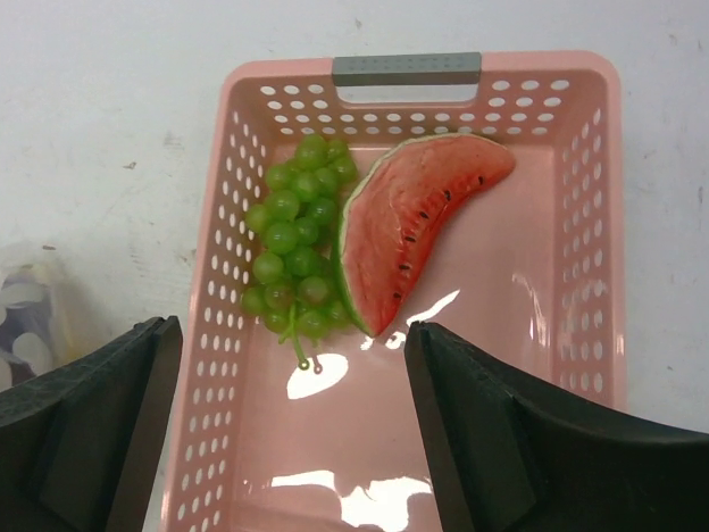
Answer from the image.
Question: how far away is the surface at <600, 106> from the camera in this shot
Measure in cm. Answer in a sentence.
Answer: The depth is 26.1 cm.

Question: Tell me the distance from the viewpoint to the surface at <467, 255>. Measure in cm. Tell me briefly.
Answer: Estimated at 32.6 cm.

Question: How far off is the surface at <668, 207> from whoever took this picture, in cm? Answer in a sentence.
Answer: It's 32.3 cm away.

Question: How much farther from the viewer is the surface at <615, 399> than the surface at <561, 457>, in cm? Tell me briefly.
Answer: by 15.9 cm

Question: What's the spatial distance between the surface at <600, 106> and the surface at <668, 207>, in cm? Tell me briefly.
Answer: Best guess: 10.3 cm.

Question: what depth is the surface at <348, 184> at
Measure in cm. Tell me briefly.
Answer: Depth: 33.3 cm.

